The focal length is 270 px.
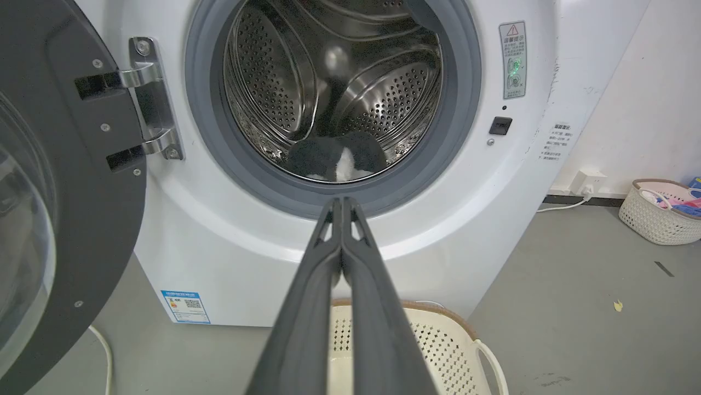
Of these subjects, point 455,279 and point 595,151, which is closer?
point 455,279

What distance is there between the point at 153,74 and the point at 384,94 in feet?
1.743

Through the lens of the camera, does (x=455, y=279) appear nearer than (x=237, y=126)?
No

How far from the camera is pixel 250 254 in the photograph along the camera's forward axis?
1.388 ft

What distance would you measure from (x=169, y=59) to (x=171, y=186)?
16.3 cm

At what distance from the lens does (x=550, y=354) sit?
570 millimetres

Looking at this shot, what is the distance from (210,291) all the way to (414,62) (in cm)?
66.6

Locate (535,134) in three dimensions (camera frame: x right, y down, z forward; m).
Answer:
(0.228, -0.068, 0.314)

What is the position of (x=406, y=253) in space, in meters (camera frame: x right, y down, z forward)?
(0.095, 0.100, 0.423)

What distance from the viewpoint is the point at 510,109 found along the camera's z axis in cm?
31.5

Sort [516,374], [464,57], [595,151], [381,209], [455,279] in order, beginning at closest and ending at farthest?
[464,57], [381,209], [455,279], [516,374], [595,151]

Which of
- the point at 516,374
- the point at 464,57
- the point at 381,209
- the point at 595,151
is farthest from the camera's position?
the point at 595,151

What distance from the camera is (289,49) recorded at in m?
0.618

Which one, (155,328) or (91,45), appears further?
(155,328)

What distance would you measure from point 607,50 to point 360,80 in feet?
1.623

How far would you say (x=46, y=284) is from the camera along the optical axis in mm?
191

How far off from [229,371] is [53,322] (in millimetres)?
333

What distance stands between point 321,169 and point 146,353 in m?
0.501

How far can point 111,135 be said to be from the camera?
25.8cm

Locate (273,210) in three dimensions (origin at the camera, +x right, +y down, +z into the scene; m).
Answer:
(-0.108, 0.029, 0.399)

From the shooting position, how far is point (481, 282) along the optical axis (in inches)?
18.41

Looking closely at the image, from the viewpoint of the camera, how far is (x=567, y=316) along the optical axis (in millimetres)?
651

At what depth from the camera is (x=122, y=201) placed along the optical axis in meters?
0.286
